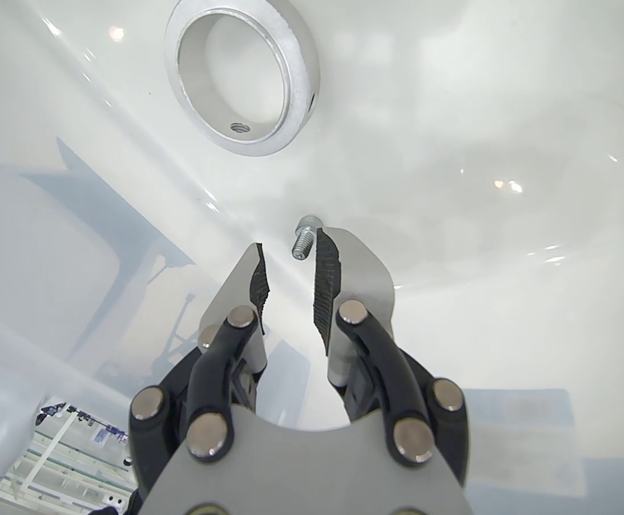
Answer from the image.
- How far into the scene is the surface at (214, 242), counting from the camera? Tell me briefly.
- 155 mm.
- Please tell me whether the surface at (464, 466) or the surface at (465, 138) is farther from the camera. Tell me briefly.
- The surface at (465, 138) is farther.
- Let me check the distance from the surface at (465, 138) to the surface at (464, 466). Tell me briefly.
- Roughly 94 mm in a straight line.
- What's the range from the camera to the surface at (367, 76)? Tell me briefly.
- The camera is 85 mm from the surface at (367, 76).
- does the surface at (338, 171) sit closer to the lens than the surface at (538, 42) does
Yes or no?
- No.
